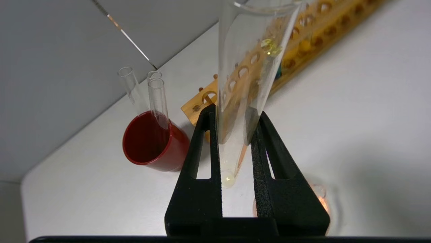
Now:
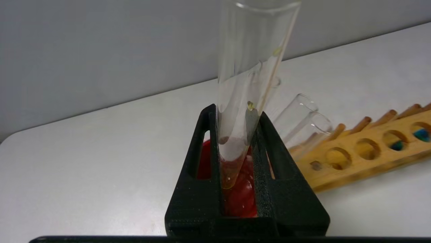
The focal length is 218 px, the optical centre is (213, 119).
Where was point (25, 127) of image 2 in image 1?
[33, 164]
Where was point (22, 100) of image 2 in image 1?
[21, 145]
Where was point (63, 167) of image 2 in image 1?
[67, 179]
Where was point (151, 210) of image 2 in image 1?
[129, 181]
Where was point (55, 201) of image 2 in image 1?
[69, 201]
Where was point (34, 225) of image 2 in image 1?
[62, 220]
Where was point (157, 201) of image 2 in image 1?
[132, 174]
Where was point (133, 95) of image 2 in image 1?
[95, 111]
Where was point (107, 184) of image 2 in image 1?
[97, 177]
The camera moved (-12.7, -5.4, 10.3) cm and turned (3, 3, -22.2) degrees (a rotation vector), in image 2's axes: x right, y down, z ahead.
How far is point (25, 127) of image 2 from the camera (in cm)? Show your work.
Same point in image 1: (33, 164)
Lens distortion: small
Corrected for the turn = (33, 164) rotated by (-3, -3, 22.2) degrees = (6, 100)
Parallax in y = 100 - 127 = -27 px
Pixels from centre = 100 - 119 = -19 px
Depth = (focal length × move down - pixels from centre × move ahead) / parallax = (218 × (-5.4) - (-19) × 10.3) / (-27) = (-1177.2 - (-195.7)) / (-27) = -981.5 / (-27) = 36.4 cm
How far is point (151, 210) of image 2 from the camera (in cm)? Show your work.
Same point in image 1: (129, 181)
Lens distortion: small
Corrected for the turn = (129, 181) rotated by (-3, -3, 22.2) degrees = (94, 155)
Parallax in x = 94 - 151 = -57 px
Pixels from centre = 94 - 213 = -119 px
Depth = (focal length × move right - pixels from centre × move ahead) / parallax = (218 × (-12.7) - (-119) × 10.3) / (-57) = (-2768.6 - (-1225.7)) / (-57) = -1542.9 / (-57) = 27.1 cm
